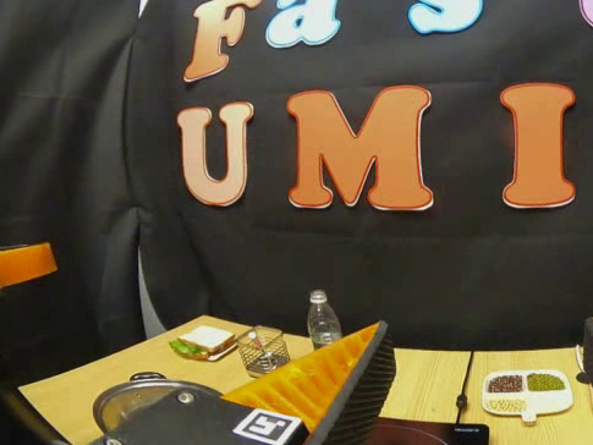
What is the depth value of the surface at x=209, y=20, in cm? 103.3 centimetres
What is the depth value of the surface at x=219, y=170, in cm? 106.4 centimetres
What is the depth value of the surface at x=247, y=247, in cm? 106.5 centimetres
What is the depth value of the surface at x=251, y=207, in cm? 103.4 centimetres
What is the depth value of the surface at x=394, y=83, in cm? 80.4 centimetres
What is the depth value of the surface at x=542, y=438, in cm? 41.6 centimetres
